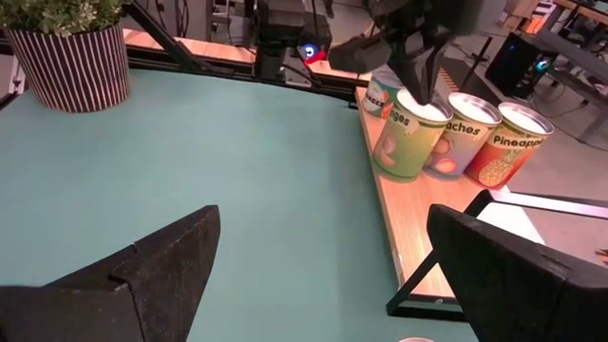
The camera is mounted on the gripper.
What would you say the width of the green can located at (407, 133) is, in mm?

~66 mm

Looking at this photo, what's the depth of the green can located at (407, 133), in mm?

~368 mm

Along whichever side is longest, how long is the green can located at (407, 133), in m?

~0.100 m

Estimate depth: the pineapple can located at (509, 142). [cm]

~38.2 cm

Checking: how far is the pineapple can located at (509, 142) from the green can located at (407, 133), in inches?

~5.3 in

